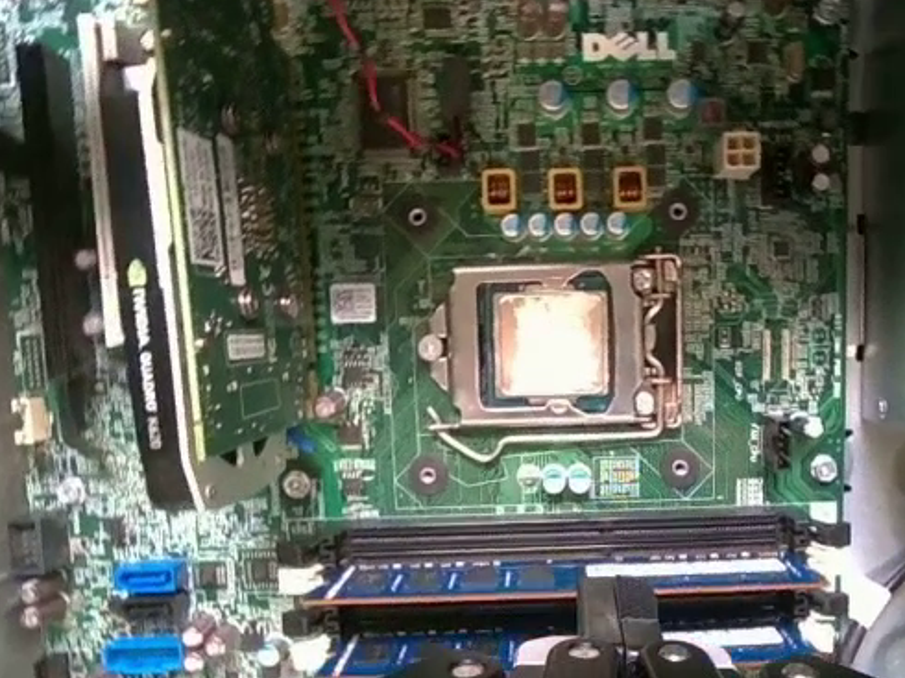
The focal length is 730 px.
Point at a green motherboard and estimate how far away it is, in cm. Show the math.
Position in the image: (494, 235)
Edge pixels: (12, 317), (843, 317)
Apparent size = 843 - 12 = 831 px
Real size ≈ 24.3 cm
Distance from the camera = focal length · real size / apparent size = 730 · 24.3 / 831 = 21.3 cm
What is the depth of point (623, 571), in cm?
19.7
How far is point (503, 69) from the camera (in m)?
0.21
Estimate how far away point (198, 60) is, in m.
0.15
